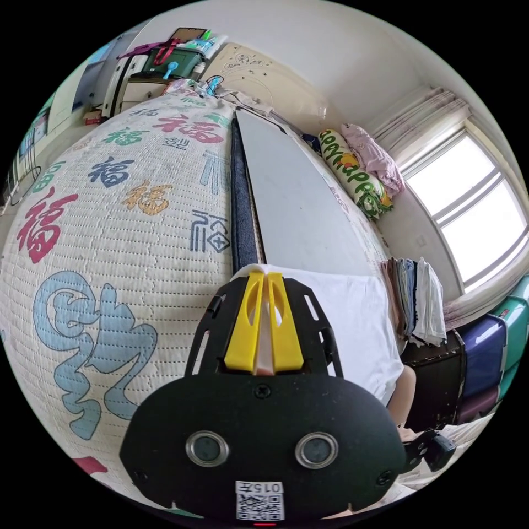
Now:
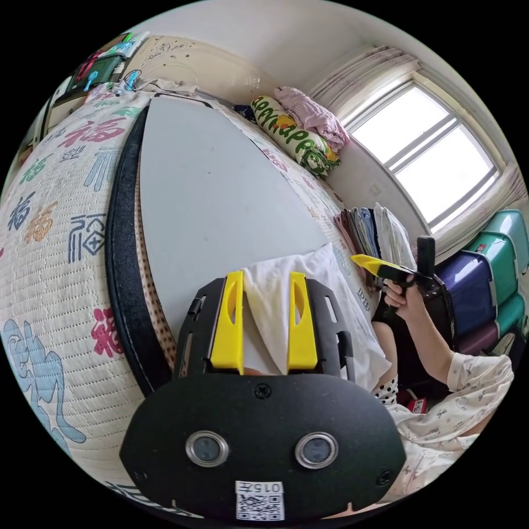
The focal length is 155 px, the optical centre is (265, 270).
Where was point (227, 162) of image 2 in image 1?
[310, 199]
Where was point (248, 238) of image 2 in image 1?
[328, 272]
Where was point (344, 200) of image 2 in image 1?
[390, 246]
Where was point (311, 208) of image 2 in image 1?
[365, 251]
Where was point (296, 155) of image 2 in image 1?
[355, 195]
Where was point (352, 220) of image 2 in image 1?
[396, 270]
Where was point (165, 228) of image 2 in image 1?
[278, 250]
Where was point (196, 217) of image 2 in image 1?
[297, 247]
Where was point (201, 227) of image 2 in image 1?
[300, 256]
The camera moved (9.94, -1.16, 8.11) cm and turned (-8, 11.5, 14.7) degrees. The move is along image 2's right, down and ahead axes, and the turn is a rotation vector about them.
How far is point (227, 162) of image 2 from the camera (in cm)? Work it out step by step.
In image 1: (310, 199)
Lens distortion: too large to triangulate
Estimated depth ≈ 38.9 cm
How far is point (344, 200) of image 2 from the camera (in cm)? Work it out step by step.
In image 1: (390, 246)
Lens distortion: too large to triangulate
Estimated depth ≈ 157.2 cm
